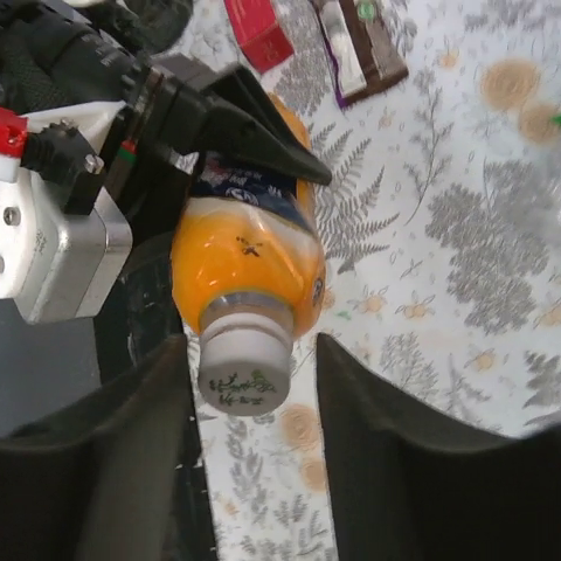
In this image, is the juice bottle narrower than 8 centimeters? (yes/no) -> yes
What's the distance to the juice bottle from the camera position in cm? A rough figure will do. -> 16
